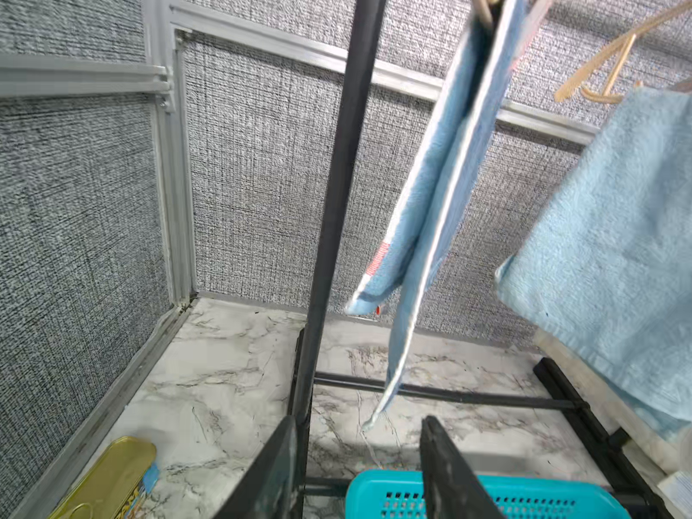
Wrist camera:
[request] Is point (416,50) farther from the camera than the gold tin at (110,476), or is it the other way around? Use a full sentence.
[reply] Comparing how far point (416,50) and the gold tin at (110,476) are from the camera, the farther is point (416,50).
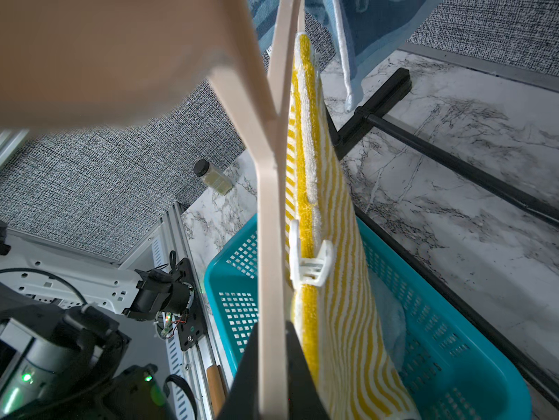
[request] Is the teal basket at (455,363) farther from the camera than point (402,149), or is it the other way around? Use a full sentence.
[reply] Comparing how far the teal basket at (455,363) and point (402,149) are from the camera, the farther is point (402,149).
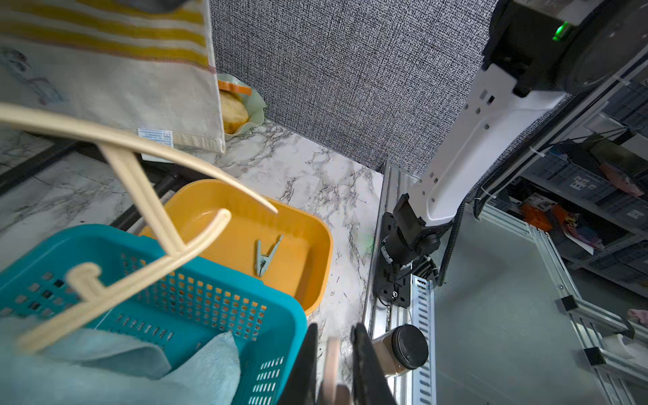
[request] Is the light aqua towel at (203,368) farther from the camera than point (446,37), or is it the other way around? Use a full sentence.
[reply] Comparing how far the light aqua towel at (203,368) and point (446,37) are from the camera, the farther is point (446,37).
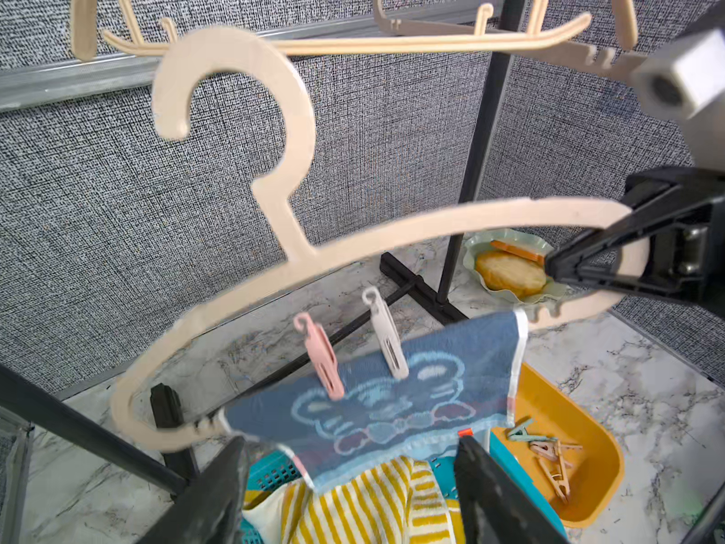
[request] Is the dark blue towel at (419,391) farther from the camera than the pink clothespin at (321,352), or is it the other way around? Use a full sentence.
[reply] Comparing how far the dark blue towel at (419,391) and the pink clothespin at (321,352) are from the camera, the farther is the dark blue towel.
